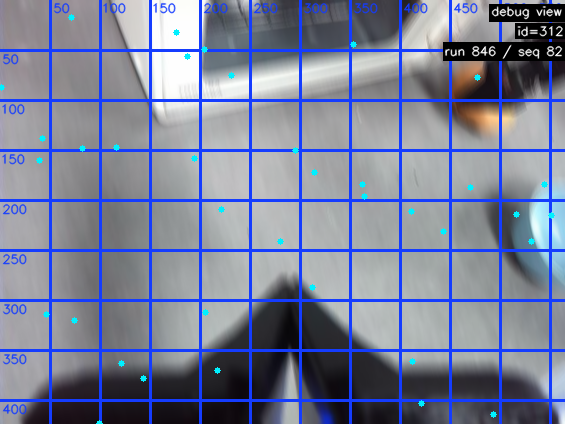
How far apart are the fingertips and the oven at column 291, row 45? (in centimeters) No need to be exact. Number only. 41
